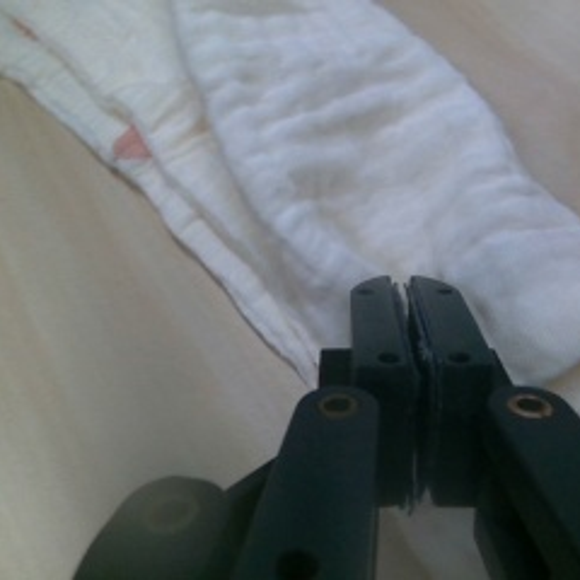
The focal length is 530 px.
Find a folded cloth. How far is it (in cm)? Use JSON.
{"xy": [351, 158], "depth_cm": 13.3}
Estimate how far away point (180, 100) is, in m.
0.163
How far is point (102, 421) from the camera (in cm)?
12.7
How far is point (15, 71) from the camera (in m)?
0.194
